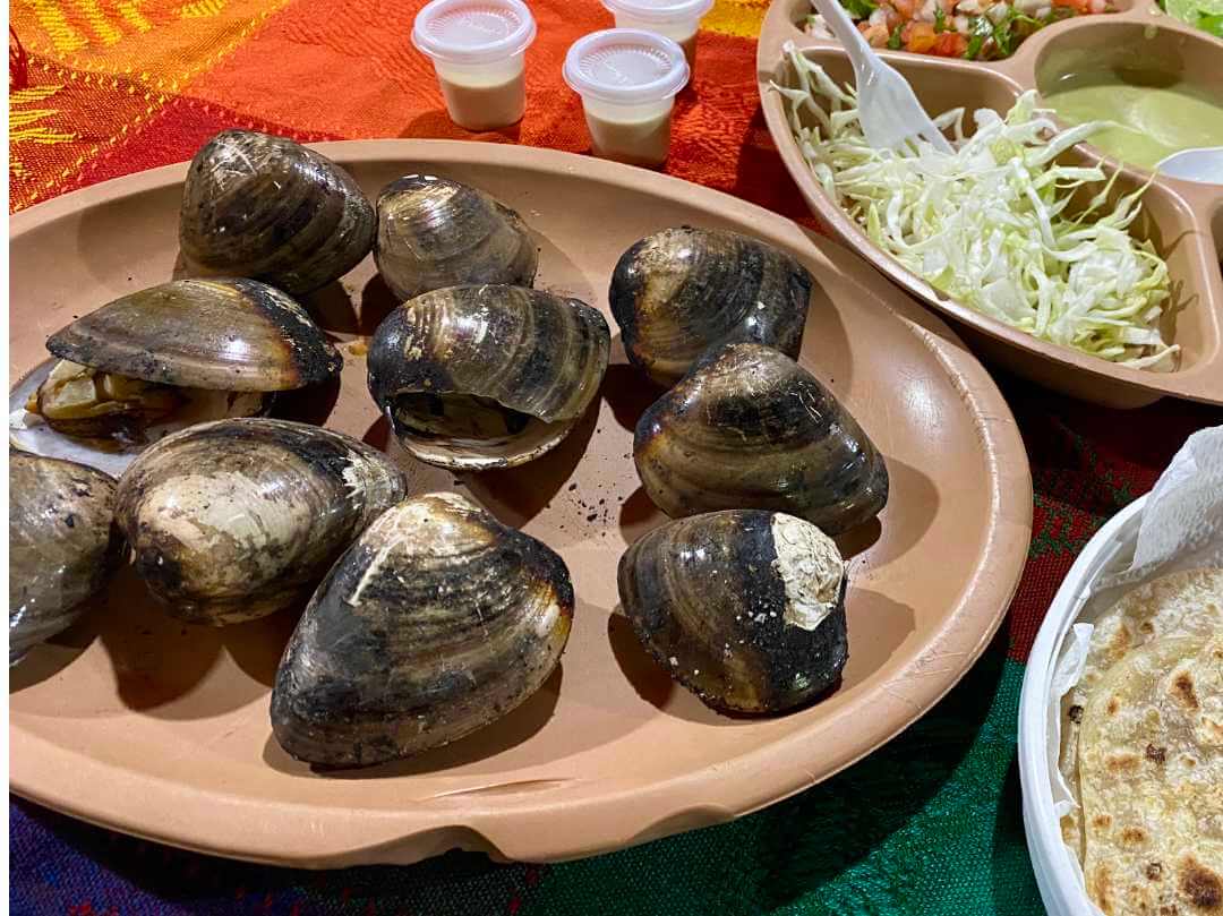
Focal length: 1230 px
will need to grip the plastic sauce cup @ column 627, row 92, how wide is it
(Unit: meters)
approx. 0.044 meters
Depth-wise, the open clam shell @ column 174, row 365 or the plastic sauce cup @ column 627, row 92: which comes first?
the open clam shell
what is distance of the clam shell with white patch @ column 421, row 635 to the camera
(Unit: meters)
approx. 0.299 meters
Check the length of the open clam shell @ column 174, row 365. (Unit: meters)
approx. 0.093 meters
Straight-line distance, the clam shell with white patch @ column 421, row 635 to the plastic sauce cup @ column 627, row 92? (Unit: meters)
approx. 0.261 meters
